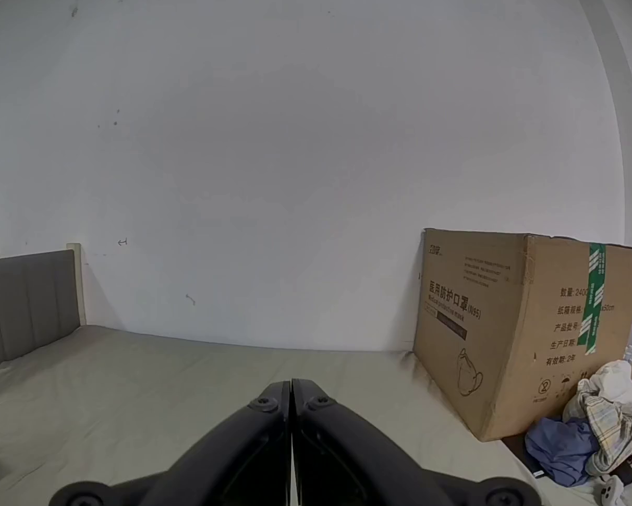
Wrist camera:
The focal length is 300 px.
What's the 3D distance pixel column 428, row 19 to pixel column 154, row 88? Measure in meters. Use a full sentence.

The actual distance between pixel column 428, row 19 and pixel column 154, row 88 is close to 1.296 meters.

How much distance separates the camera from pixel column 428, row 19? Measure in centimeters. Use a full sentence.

The camera sees pixel column 428, row 19 at a depth of 103.7 centimeters.

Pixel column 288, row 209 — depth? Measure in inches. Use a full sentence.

The camera is separated from pixel column 288, row 209 by 43.8 inches.

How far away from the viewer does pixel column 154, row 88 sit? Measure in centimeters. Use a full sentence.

Seen from the camera, pixel column 154, row 88 lies at a depth of 105.4 centimeters.

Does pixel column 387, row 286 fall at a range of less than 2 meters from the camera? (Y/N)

Y

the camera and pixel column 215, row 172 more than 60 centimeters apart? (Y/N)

Y

